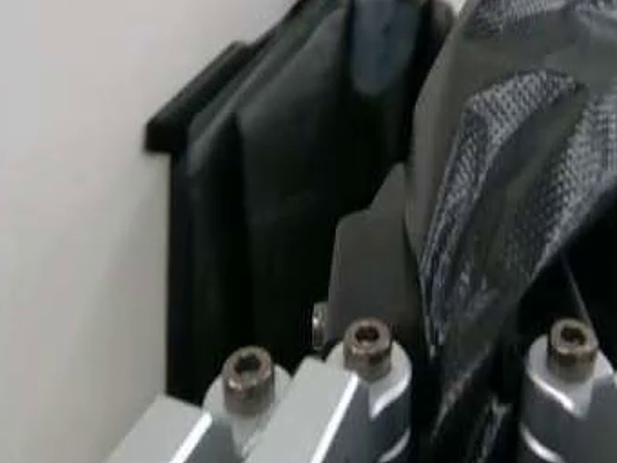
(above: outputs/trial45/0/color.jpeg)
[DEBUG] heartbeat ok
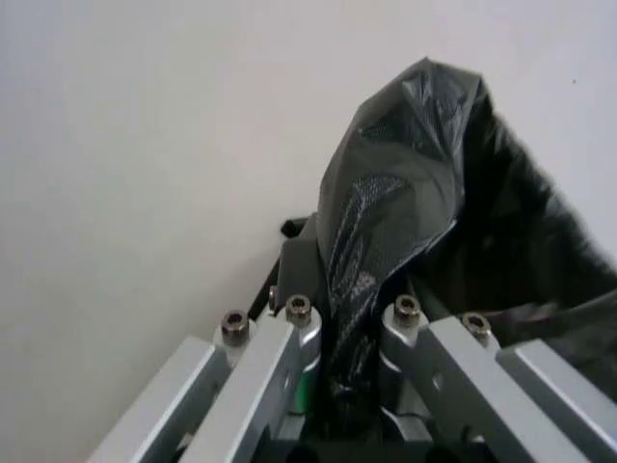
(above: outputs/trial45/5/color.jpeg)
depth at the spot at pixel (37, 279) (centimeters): 32.3
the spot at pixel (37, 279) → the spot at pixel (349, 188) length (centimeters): 36.8
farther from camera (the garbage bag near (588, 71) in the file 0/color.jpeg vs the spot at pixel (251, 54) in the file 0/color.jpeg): spot at pixel (251, 54) in the file 0/color.jpeg
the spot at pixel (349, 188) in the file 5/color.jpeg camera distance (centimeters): 10.6
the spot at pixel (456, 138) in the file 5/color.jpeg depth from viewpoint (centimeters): 11.1
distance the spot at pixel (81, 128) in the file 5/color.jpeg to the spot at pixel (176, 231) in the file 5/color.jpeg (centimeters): 11.6
